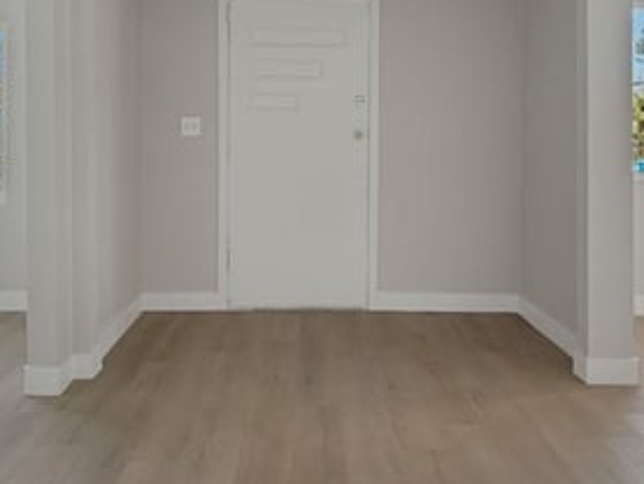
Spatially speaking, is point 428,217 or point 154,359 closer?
point 154,359

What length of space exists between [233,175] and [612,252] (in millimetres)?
2502

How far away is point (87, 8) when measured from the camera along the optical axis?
12.5 ft

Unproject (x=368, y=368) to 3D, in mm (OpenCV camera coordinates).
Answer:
(247, 659, 4203)

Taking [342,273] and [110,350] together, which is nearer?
[110,350]

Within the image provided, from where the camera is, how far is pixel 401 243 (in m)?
5.33

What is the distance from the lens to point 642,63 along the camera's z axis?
5.29 meters

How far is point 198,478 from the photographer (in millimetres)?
2930

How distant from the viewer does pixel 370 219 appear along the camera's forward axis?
5.28m

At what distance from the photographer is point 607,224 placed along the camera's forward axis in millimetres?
3914

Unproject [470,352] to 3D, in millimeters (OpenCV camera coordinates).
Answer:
(848, 613, 4495)

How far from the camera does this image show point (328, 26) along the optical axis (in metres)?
5.12

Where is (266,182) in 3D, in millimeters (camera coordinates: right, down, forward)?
(-384, -417, 5248)

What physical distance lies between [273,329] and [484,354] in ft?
4.33

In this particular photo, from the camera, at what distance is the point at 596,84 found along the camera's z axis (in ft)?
12.5

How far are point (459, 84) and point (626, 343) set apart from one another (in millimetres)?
2070

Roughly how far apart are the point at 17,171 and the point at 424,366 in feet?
10.4

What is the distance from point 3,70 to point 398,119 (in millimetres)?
2794

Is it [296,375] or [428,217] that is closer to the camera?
[296,375]

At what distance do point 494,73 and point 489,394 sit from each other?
234cm

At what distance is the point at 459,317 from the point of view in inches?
207
